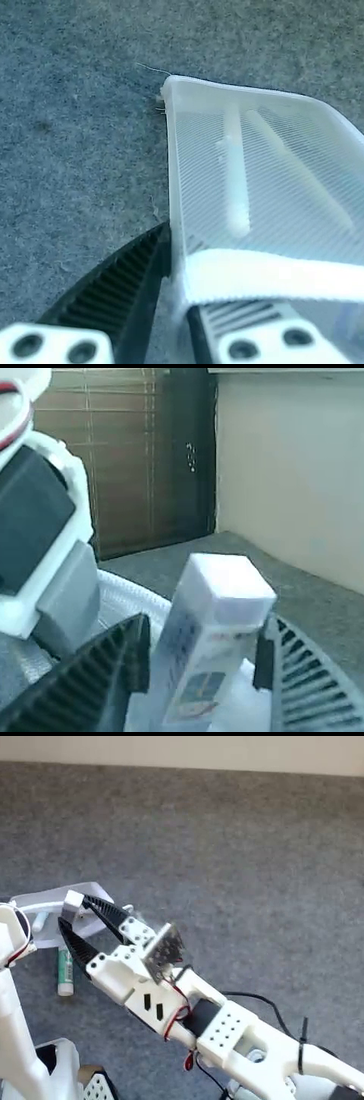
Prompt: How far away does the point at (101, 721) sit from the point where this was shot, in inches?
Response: 3.7

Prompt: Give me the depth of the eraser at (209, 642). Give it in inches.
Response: 4.7

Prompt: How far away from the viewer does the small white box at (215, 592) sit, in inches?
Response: 4.5

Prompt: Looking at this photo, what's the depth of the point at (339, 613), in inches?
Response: 20.6

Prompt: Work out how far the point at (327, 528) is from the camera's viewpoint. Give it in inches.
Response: 23.2

